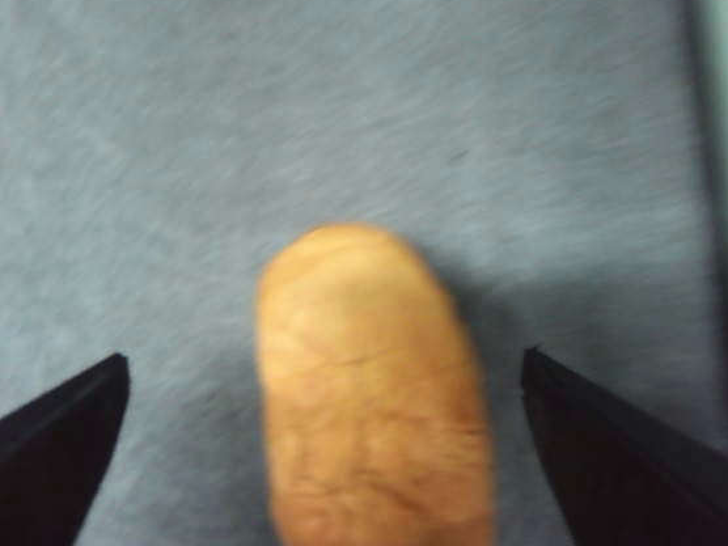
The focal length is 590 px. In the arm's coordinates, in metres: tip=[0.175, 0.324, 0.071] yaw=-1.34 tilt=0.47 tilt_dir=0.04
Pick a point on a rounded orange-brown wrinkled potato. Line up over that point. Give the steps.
Rounded orange-brown wrinkled potato: pixel (376, 428)
Going straight down, the gripper lands at: (327, 369)
Error right in the picture ≈ 0.010 m
Error up in the picture ≈ -0.013 m
Picture right, in the arm's axes = (cos(yaw), sin(yaw)) = (cos(-1.34), sin(-1.34)) = (0.229, -0.973)
Picture up, in the arm's axes = (-sin(yaw), cos(yaw)) = (0.973, 0.229)
Move = error right × picture right + error up × picture up = 0.010 × (0.229, -0.973) + (-0.013) × (0.973, 0.229) = (-0.010, -0.013) m
Target = tip + move = (0.175, 0.324) + (-0.010, -0.013) = (0.165, 0.311) m
Length of the move = √((-0.010)² + (-0.013)²) = 0.016 m
Lined up before the move (within 0.02 m)? 0.016 < 0.02, so yes
